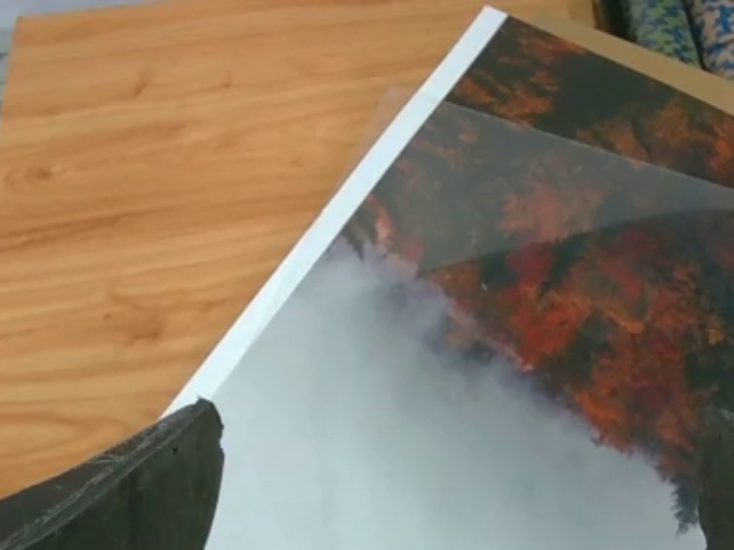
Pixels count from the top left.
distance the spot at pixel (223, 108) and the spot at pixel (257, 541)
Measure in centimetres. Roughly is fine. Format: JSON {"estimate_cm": 30}
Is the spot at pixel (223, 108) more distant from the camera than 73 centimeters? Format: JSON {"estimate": false}
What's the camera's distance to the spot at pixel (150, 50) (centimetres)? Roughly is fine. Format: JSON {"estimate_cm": 62}
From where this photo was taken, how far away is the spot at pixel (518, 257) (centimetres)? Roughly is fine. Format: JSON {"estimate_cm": 44}
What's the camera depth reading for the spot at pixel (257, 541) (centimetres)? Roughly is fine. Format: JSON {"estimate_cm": 41}
